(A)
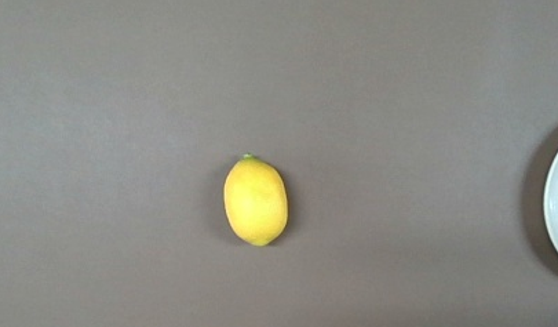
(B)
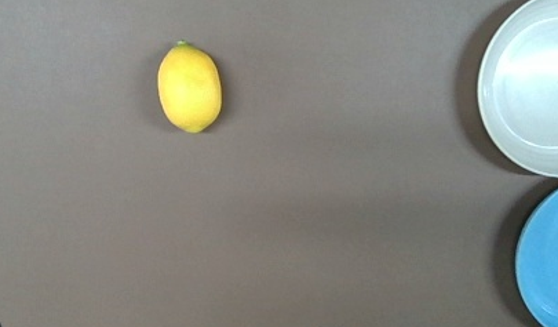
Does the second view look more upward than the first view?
no

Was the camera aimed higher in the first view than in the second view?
yes

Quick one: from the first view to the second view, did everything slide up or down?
up

